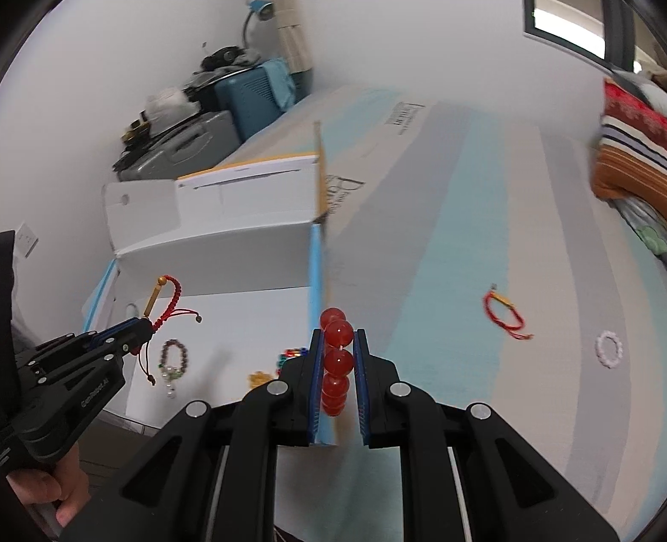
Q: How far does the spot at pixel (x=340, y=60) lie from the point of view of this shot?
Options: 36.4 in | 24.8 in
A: 36.4 in
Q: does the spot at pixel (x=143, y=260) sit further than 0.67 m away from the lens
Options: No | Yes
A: No
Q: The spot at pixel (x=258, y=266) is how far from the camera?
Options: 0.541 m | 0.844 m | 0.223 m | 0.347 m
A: 0.347 m
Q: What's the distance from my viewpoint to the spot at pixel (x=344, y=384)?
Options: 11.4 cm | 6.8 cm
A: 11.4 cm
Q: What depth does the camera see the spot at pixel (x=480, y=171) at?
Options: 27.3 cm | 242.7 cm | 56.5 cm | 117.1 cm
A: 56.5 cm
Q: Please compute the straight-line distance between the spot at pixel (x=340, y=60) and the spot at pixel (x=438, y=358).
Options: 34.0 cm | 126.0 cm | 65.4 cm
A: 126.0 cm
